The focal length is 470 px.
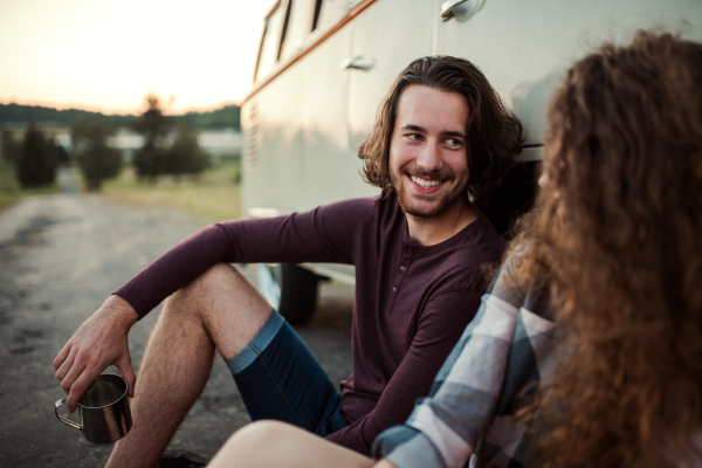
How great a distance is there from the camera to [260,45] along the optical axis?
191 inches

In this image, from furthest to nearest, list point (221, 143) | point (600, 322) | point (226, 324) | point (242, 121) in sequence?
point (221, 143), point (242, 121), point (226, 324), point (600, 322)

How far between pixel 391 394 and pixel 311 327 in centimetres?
249

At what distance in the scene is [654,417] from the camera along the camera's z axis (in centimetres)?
73

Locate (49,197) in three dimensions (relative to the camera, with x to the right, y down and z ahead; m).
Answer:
(-14.40, -1.76, 22.28)

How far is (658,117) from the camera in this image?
29.9 inches

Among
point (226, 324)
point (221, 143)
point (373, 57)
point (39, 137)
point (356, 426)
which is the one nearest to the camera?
point (356, 426)

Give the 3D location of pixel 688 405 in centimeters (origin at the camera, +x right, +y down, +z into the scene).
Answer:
(52, 27, 72)

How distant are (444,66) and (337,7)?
1314 millimetres

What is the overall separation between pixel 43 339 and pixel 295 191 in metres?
2.09

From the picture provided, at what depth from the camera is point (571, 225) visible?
842 mm

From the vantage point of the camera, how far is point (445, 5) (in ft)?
4.89

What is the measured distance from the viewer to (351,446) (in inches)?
50.3

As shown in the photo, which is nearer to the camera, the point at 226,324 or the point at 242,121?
the point at 226,324

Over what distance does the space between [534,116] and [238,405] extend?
6.56 ft

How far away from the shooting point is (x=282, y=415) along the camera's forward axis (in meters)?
1.57

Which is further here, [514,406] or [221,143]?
[221,143]

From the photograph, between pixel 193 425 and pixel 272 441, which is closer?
pixel 272 441

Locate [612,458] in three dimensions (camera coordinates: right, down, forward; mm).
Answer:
(450, 385, 801)

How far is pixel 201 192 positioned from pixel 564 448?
23103 millimetres

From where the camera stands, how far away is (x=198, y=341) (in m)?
1.66

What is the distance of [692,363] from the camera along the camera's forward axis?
2.38 ft

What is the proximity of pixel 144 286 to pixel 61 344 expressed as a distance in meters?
2.12
